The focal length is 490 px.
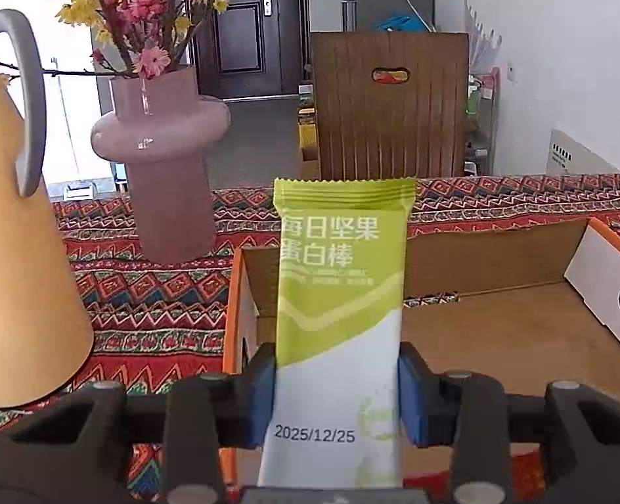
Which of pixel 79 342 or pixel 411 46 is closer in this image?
pixel 79 342

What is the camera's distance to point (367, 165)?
123.5 centimetres

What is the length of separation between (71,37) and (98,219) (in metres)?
2.294

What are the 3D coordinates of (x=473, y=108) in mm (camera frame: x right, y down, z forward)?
(670, -592, 1886)

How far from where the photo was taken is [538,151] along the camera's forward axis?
63.73 inches

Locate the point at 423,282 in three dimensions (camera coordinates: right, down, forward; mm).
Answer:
(99, 27, 423)

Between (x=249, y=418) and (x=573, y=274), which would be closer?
(x=249, y=418)

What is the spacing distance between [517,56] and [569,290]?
1616mm

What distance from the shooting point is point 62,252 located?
358mm

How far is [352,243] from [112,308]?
14.89 inches

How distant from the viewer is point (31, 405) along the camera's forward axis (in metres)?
0.333

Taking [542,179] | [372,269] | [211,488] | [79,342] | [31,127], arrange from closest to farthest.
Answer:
[211,488] → [372,269] → [31,127] → [79,342] → [542,179]

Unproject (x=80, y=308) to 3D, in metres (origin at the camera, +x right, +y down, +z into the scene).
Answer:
(-0.195, 0.049, 0.383)

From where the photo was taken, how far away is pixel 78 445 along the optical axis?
0.240 ft

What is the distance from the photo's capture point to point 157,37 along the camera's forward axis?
40.0 cm

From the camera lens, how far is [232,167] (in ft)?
9.963

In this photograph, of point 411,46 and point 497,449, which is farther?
point 411,46

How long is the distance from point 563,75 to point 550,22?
0.210 metres

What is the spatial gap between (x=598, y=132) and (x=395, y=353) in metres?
1.410

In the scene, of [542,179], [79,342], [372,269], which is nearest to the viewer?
[372,269]

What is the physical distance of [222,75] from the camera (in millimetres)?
4551

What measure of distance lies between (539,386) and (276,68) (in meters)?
4.612

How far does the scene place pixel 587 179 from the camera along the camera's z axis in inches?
26.43
